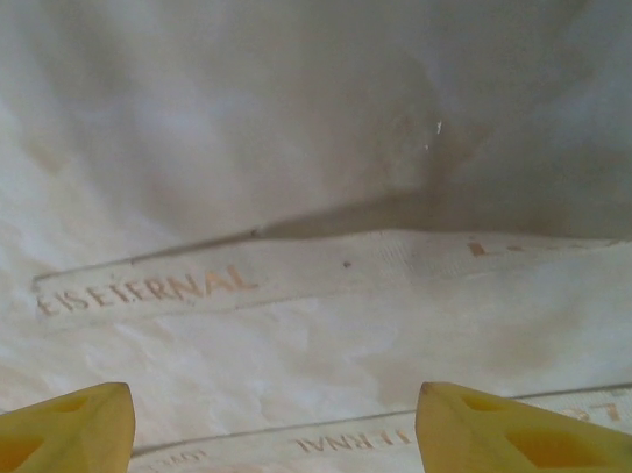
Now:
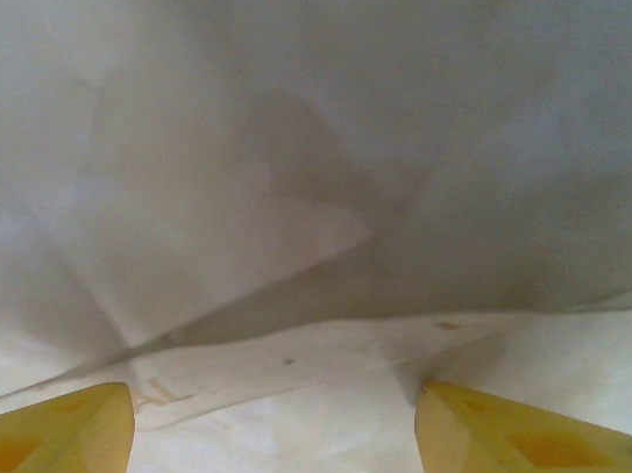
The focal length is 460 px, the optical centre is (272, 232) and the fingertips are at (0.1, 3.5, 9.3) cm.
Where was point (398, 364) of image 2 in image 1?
[431, 280]
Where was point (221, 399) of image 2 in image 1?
[279, 292]
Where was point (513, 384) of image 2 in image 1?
[517, 312]
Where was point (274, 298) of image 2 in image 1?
[352, 209]
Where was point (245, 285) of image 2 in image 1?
[333, 196]
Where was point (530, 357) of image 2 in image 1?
[535, 289]
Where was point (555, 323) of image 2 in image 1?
[562, 262]
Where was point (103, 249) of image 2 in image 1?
[231, 150]
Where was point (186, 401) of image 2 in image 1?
[251, 290]
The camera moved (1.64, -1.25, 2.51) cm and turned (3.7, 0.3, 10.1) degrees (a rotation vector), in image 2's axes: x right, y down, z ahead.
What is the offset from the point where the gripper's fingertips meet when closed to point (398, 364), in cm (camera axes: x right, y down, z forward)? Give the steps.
Same point in image 1: (431, 280)
Lens distortion: small
Without the rotation = (431, 280) rotated by (-3.7, -0.3, -10.1) degrees = (438, 281)
Shift in y = 281 − 364 = -83 px
Pixels from centre = 281 − 232 = 49 px
Depth = (focal length × move down − pixels from centre × move ahead) / shift = (460 × (-1.25) − 49 × 2.51) / (-83) = (-575 − 122.99) / (-83) = -697.99 / (-83) = 8.4 cm
Right of the camera = (x − centre x) × depth / focal length = (398 − 272) × 8.4 / 460 = 2.3 cm
Down from the camera = (y − centre y) × depth / focal length = (364 − 232) × 8.4 / 460 = 2.4 cm
From the fingertips = (right, down, depth) − fingertips = (2.3, 2.4, 8.4) − (0.1, 3.5, 9.3) = (2.2, -1.1, -0.9) cm
Between the fingers? maybe
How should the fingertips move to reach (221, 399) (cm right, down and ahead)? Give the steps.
Same point in image 1: (279, 292)
Lens distortion: small
Without the rotation = (279, 292) rotated by (-3.7, -0.3, -10.1) degrees = (290, 320)
Shift in y = 320 − 399 = -79 px
Pixels from centre = 320 − 232 = 88 px
Depth = (focal length × move down − pixels from centre × move ahead) / shift = (460 × (-1.25) − 88 × 2.51) / (-79) = (-575 − 220.88) / (-79) = -795.88 / (-79) = 10.1 cm
Right of the camera = (x − centre x) × depth / focal length = (221 − 272) × 10.1 / 460 = -1.1 cm
Down from the camera = (y − centre y) × depth / focal length = (399 − 232) × 10.1 / 460 = 3.7 cm
From the fingertips = (right, down, depth) − fingertips = (-1.1, 3.7, 10.1) − (0.1, 3.5, 9.3) = (-1.2, 0.2, 0.8) cm
Between the fingers? maybe
